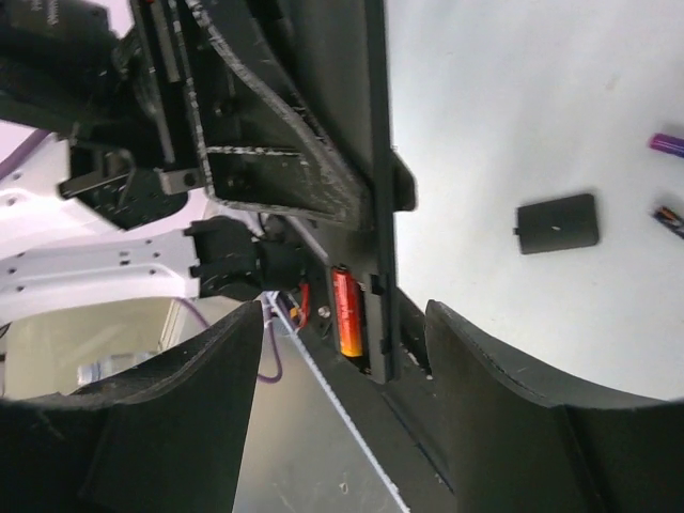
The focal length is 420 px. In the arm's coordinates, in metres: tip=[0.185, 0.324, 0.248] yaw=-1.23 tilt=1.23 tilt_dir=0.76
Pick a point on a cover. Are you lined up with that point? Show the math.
Cover: pixel (556, 223)
Where the gripper would land if it went straight down: (373, 307)
Error right in the picture ~ -0.013 m (as if seen from straight overhead; perspective puts the point's pixel right of the landing spot)
Error up in the picture ~ 0.065 m
Picture right, in the arm's axes = (cos(yaw), sin(yaw)) = (cos(-1.23), sin(-1.23)) = (0.334, -0.942)
Picture up, in the arm's axes = (-sin(yaw), cos(yaw)) = (0.942, 0.334)
Move = error right * picture right + error up * picture up = -0.013 * (0.334, -0.942) + 0.065 * (0.942, 0.334) = (0.057, 0.034) m
Target = tip + move = (0.185, 0.324) + (0.057, 0.034) = (0.242, 0.358) m
Length of the move = sqrt(0.057**2 + 0.034**2) = 0.066 m
Lined up (within 0.02 m)? 0.066 >= 0.02, so no
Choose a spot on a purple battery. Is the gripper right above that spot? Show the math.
Purple battery: pixel (668, 142)
Where the gripper would land if it went straight down: (373, 307)
Error right in the picture ~ 0.060 m
Error up in the picture ~ 0.102 m
Picture right, in the arm's axes = (cos(yaw), sin(yaw)) = (cos(-1.23), sin(-1.23)) = (0.334, -0.942)
Picture up, in the arm's axes = (-sin(yaw), cos(yaw)) = (0.942, 0.334)
Move = error right * picture right + error up * picture up = 0.060 * (0.334, -0.942) + 0.102 * (0.942, 0.334) = (0.116, -0.022) m
Target = tip + move = (0.185, 0.324) + (0.116, -0.022) = (0.301, 0.302) m
Length of the move = sqrt(0.116**2 + (-0.022)**2) = 0.118 m
Lined up (within 0.02 m)? 0.118 >= 0.02, so no
